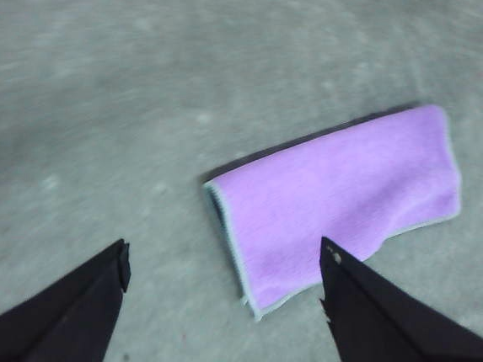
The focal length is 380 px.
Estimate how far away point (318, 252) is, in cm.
32.5
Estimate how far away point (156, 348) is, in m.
0.289
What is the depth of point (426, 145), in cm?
37.8
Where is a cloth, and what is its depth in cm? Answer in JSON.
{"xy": [378, 178], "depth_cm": 35.7}
